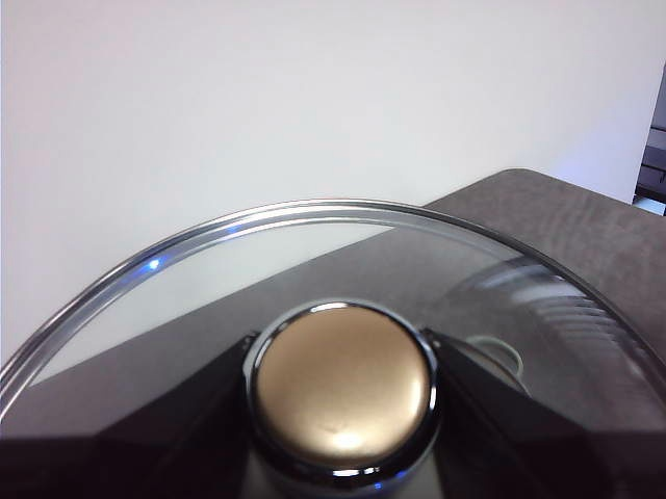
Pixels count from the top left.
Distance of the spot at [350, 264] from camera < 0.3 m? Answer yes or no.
no
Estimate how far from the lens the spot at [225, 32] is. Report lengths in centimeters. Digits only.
62.3
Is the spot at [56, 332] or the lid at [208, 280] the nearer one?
spot at [56, 332]
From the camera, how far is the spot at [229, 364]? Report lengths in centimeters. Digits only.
10.8
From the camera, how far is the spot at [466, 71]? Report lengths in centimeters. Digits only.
90.4
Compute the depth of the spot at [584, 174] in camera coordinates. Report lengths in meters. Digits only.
1.332
